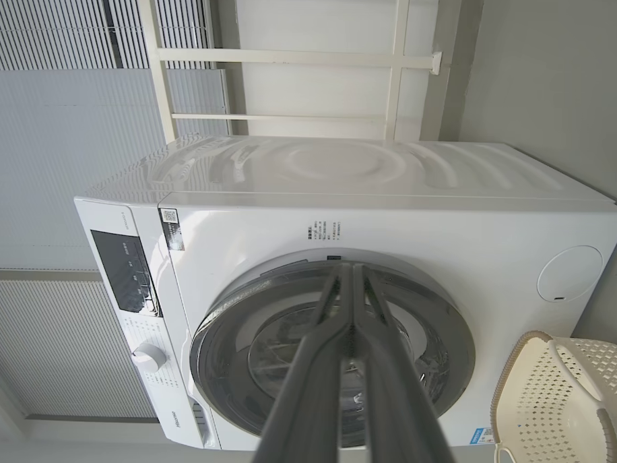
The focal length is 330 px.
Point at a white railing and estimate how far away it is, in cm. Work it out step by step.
Location: (395, 60)
Edge pixels: (149, 60), (440, 60)
Size in pixels = 440 - 149 = 291 px
True size ≈ 88.9 cm
Depth = focal length × true size / size in pixels = 330 × 88.9 / 291 = 100.8 cm
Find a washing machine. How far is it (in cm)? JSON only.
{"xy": [224, 226], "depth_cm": 43.3}
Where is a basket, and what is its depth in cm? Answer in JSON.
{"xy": [547, 424], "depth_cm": 57.1}
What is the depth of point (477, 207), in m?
0.438
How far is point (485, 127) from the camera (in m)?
0.885
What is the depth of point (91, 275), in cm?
142.6
